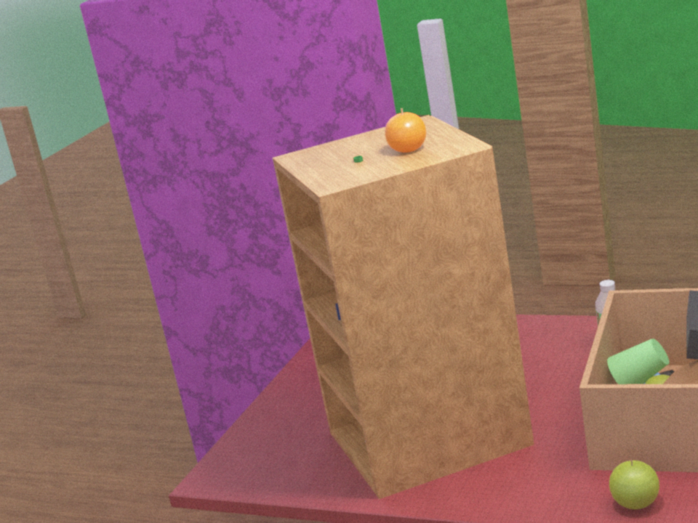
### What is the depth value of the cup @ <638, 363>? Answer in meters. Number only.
2.38

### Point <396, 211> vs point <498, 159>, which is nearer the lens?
point <396, 211>

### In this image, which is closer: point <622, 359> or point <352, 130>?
point <622, 359>

